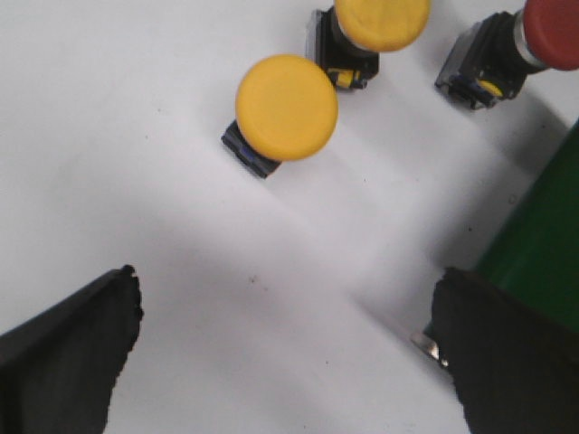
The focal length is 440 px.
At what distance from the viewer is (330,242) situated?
9.45 inches

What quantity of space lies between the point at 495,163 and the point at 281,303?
14.6 cm

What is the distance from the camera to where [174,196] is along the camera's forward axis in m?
0.227

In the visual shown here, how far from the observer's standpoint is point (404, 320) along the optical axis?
0.805ft

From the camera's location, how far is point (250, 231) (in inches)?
9.17

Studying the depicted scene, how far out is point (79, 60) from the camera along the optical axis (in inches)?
8.68

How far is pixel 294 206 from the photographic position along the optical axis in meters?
0.237

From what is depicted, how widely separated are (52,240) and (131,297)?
135 millimetres

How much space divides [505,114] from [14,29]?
0.264m

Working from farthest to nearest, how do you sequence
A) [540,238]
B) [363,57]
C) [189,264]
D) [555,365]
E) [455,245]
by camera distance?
1. [455,245]
2. [189,264]
3. [363,57]
4. [540,238]
5. [555,365]

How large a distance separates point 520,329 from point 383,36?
12.5 cm

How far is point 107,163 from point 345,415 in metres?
0.180

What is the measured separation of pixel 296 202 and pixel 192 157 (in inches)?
2.34

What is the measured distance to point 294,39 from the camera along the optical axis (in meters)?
0.241

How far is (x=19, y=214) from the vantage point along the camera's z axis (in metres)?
0.214

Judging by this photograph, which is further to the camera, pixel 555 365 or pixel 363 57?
pixel 363 57

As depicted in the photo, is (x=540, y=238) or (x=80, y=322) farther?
(x=540, y=238)

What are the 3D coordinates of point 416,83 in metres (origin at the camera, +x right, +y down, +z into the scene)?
(0.072, -0.064, 0.252)

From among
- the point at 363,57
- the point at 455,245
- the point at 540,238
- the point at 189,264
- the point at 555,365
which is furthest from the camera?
the point at 455,245

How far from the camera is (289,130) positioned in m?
0.161

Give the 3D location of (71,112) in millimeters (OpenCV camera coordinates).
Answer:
(-107, -41, 219)

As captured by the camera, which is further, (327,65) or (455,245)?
(455,245)

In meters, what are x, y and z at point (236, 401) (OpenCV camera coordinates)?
(-0.028, 0.105, 0.229)
